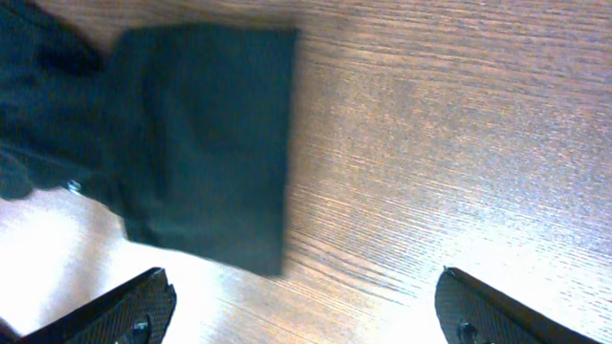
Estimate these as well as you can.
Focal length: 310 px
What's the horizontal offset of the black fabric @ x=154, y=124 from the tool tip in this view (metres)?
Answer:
Best guess: 0.144 metres to the left.
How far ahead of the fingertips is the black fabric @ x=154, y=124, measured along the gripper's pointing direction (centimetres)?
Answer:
Close to 21.5 centimetres.
